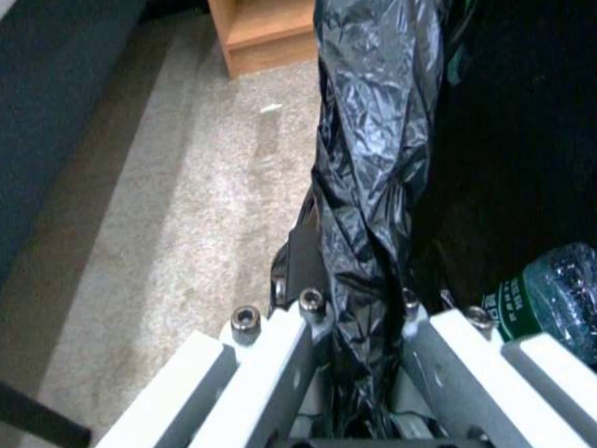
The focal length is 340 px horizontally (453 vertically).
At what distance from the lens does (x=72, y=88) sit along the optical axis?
452mm

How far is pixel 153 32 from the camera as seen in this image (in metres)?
1.047

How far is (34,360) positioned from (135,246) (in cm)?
19.1

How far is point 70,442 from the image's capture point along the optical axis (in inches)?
16.78

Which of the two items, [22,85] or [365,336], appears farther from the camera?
[22,85]

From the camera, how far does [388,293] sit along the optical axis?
0.091 m

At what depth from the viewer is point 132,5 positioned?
1.993 ft

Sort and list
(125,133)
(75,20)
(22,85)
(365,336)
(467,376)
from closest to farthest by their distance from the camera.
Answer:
(467,376) → (365,336) → (22,85) → (75,20) → (125,133)

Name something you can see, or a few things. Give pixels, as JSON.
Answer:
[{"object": "green label", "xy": [519, 307]}, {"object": "crinkled black bag", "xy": [374, 144]}]

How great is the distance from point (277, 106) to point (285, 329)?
68.1 cm

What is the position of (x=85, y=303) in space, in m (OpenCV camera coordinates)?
(-0.354, 0.099, 0.561)

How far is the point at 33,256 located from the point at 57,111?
1.093 ft

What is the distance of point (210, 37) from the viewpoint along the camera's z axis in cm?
95.4

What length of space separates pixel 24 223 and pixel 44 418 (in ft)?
0.563

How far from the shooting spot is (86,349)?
0.515 metres

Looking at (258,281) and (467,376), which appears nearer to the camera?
(467,376)

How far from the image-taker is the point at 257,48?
2.586ft

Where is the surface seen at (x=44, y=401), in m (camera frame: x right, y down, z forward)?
(-0.364, 0.191, 0.485)
